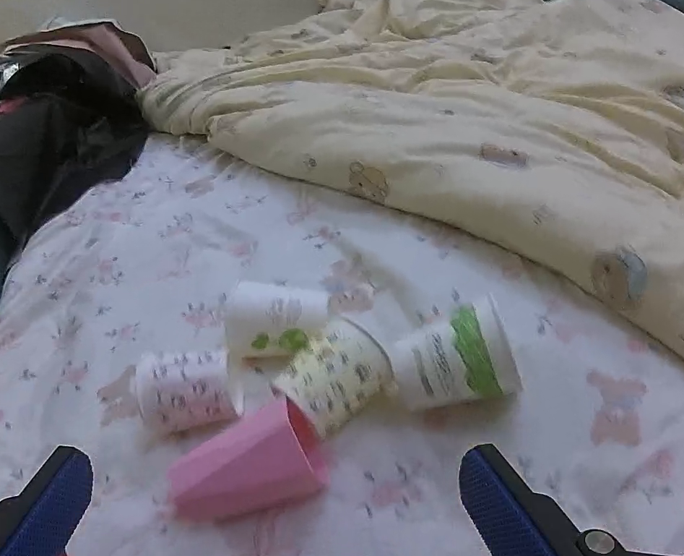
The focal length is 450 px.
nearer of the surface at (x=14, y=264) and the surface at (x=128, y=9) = The surface at (x=14, y=264)
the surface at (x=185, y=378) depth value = 31 cm
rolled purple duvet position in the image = Rolled purple duvet not visible
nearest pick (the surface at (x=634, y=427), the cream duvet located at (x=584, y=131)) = The surface at (x=634, y=427)
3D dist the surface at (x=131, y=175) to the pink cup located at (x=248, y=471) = 67 cm
